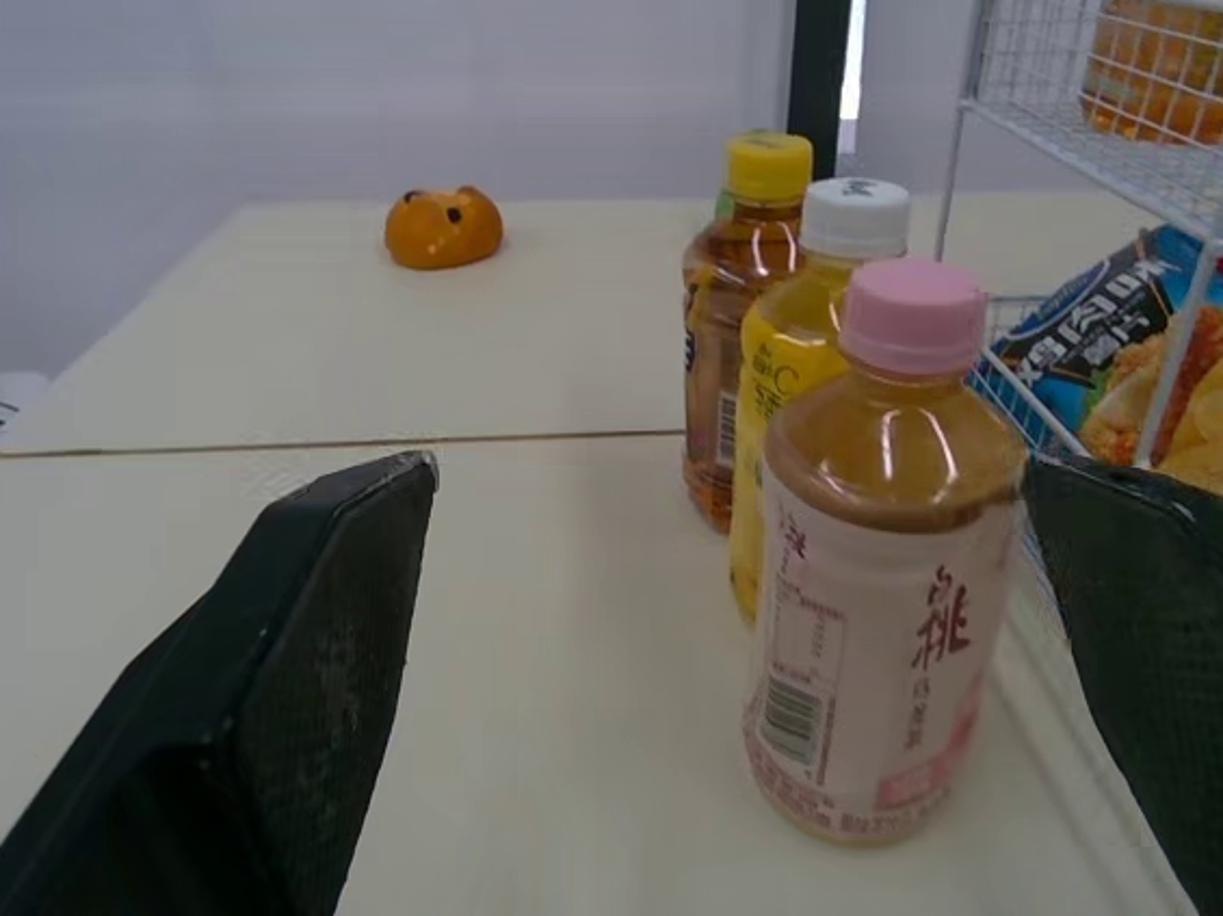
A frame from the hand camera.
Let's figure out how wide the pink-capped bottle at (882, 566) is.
2.3 in.

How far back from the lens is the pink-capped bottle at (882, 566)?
7.7 in.

